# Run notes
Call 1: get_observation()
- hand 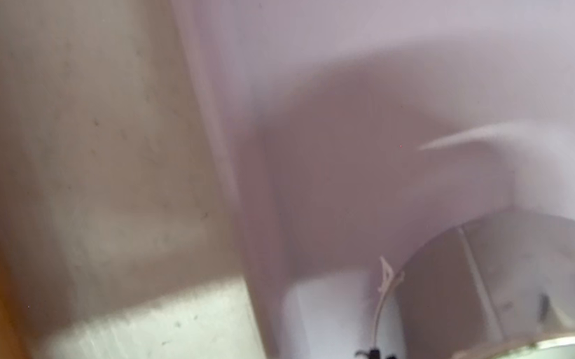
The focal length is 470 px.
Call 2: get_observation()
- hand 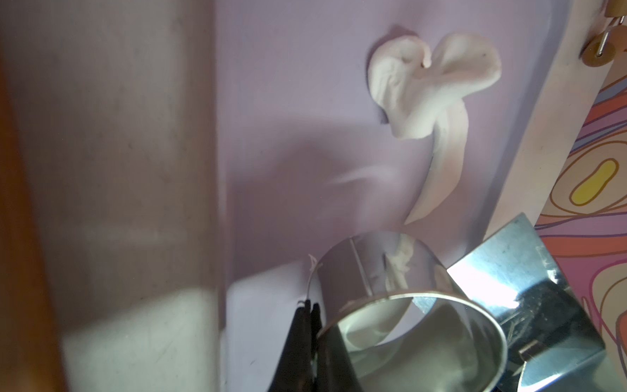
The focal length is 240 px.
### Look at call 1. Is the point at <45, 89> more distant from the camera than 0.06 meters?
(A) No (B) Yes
B

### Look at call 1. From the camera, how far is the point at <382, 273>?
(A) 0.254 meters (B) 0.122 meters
B

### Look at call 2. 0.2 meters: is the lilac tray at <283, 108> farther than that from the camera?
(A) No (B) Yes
A

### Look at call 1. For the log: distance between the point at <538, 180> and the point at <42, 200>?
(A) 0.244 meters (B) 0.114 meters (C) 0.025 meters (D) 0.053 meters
B

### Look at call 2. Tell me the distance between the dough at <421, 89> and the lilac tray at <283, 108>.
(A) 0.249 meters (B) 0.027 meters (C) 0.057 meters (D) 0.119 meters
C

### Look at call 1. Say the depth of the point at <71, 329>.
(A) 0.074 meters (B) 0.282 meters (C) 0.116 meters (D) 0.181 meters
C

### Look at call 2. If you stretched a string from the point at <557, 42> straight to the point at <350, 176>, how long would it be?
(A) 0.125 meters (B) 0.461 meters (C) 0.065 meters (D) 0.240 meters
D

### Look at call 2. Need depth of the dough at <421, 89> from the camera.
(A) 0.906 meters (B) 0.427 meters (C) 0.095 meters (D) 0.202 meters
C

